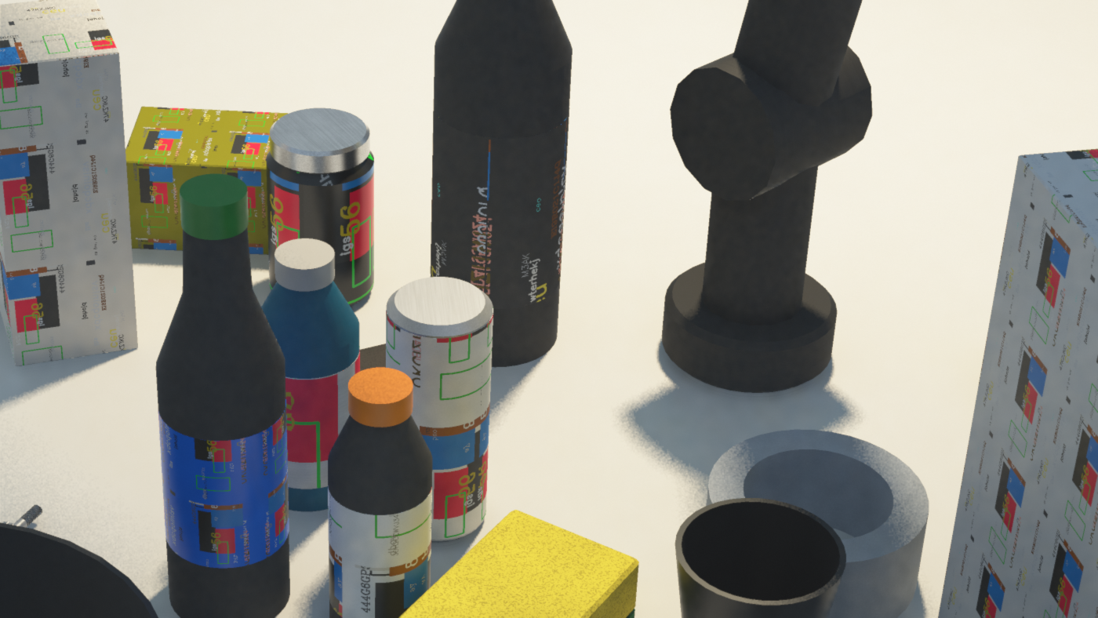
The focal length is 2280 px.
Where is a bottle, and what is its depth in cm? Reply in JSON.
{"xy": [223, 421], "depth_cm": 104.7}
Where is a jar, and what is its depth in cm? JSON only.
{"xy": [324, 192], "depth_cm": 131.0}
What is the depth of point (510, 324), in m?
1.30
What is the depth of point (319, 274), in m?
1.14
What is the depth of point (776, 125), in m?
1.21
